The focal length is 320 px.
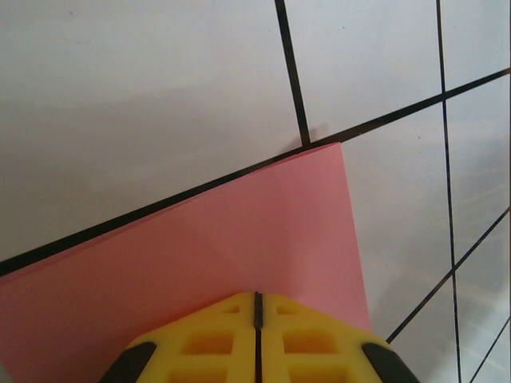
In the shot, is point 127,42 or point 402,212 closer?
point 127,42

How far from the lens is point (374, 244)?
13.2 centimetres

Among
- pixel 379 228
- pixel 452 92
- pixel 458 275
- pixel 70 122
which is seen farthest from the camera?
pixel 458 275

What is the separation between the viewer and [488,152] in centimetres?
19.9

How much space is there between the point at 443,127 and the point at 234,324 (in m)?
0.147

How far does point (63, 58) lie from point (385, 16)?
0.377 ft

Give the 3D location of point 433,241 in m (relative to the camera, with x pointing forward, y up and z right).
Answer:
(0.164, -0.026, 0.094)

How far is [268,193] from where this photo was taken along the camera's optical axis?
0.303 ft

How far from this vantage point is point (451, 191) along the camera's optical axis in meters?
0.172

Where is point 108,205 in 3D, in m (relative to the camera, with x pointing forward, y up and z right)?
(0.069, -0.003, -0.032)

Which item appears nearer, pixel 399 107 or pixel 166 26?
pixel 166 26

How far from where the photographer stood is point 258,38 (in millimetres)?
88

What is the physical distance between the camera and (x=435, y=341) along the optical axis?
0.179 metres

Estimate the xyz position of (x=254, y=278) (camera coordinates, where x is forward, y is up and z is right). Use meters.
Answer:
(0.093, -0.025, 0.000)

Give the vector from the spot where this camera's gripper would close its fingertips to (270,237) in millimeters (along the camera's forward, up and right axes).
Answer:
(1, 21, 4)

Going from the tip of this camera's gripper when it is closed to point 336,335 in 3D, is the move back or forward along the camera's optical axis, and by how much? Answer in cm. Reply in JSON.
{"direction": "back", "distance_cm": 2.7}

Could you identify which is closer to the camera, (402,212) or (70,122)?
(70,122)

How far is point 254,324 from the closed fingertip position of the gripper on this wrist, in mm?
23

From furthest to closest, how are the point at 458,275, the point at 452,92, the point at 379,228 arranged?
the point at 458,275, the point at 452,92, the point at 379,228

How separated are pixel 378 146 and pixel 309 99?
0.042 meters

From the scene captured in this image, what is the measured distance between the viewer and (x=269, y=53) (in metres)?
0.090

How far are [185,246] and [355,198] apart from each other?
7.1 centimetres

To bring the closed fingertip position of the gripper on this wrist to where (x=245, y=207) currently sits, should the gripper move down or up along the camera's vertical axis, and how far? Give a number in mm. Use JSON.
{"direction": "up", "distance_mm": 30}

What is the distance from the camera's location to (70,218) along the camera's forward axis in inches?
2.54

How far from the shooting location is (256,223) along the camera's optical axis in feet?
0.298

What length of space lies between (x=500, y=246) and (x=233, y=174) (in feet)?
0.789

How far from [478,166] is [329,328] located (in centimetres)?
17.8
